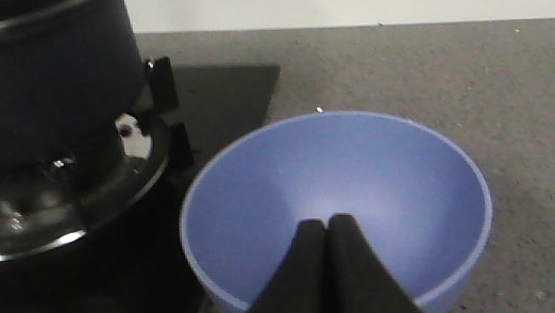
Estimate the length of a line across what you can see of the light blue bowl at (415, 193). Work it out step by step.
Real size ≈ 14.6 cm
Opposite edges: (182, 215), (491, 217)
Size in the image = √((491 - 182)² + (217 - 215)²) = 309 px
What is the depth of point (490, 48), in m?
0.54
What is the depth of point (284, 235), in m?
0.32
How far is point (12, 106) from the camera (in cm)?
28.4
